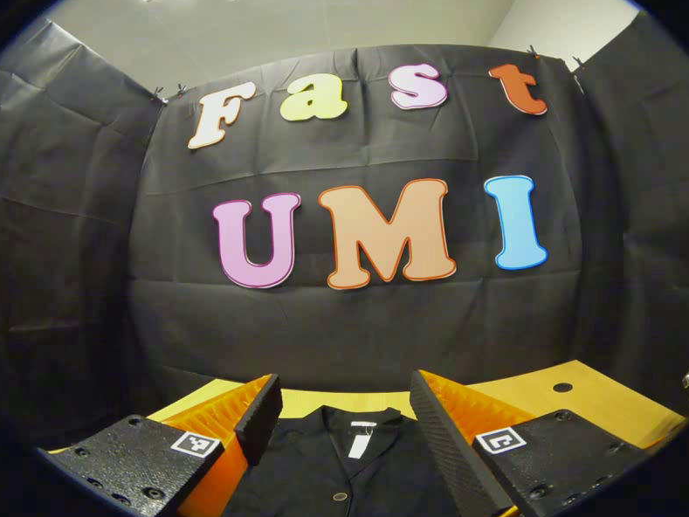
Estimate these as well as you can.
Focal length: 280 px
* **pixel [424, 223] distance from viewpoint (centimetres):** 66.7
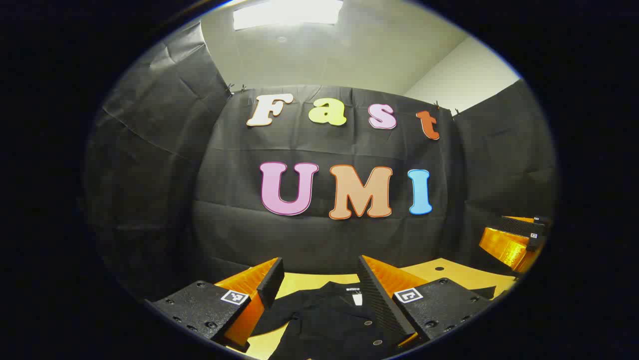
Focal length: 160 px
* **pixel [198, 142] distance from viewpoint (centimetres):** 69.5
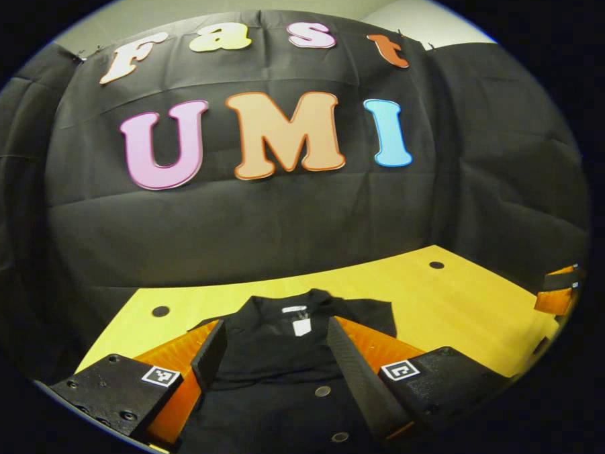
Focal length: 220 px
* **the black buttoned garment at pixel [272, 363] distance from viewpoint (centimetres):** 26.9
